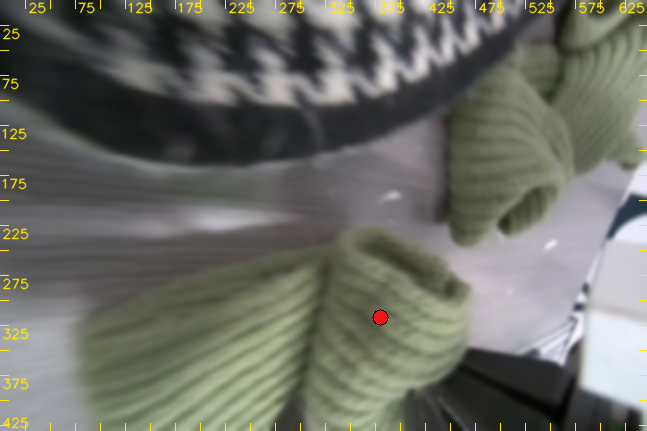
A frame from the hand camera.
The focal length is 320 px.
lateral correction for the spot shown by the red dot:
right
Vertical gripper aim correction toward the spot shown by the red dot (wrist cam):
up
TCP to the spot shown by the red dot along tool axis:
2.4 cm
